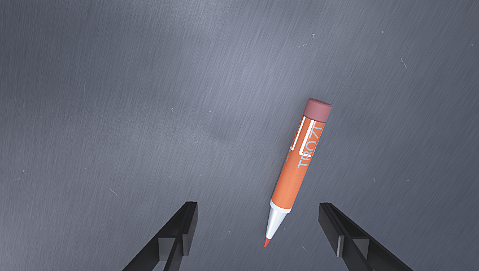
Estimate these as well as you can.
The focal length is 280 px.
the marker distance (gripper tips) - 9.7 centimeters
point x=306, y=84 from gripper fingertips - 12.4 centimeters
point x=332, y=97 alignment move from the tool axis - right: 6.7 centimeters / up: 4.3 centimeters
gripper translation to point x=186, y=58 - left: 4.9 centimeters / up: 7.3 centimeters / forward: 9.9 centimeters
